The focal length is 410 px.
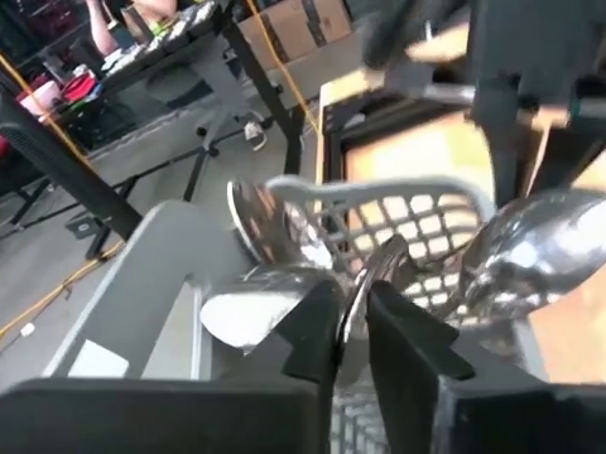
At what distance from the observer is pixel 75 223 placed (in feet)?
7.70

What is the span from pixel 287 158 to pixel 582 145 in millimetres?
1770

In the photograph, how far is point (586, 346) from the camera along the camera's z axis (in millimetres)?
212

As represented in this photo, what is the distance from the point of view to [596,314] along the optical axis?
0.22 meters

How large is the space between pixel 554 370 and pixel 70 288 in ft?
7.38

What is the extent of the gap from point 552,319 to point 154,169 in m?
2.47

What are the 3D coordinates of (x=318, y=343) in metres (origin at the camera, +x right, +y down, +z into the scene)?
(0.003, 0.020, 0.070)

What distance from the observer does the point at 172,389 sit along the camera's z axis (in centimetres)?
3.4

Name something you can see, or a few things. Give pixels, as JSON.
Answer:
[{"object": "spoon handle", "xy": [380, 267]}]

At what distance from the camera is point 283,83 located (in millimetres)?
2459

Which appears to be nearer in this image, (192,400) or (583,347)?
(192,400)

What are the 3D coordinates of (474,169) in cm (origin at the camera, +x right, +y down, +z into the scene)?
(13.5, -4.5, 32.2)

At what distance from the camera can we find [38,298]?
2099mm

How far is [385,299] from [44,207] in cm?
320.2

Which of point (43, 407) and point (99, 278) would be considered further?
point (99, 278)

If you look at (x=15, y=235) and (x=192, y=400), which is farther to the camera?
(x=15, y=235)

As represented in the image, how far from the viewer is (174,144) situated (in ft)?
8.32

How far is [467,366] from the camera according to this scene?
0.06 metres
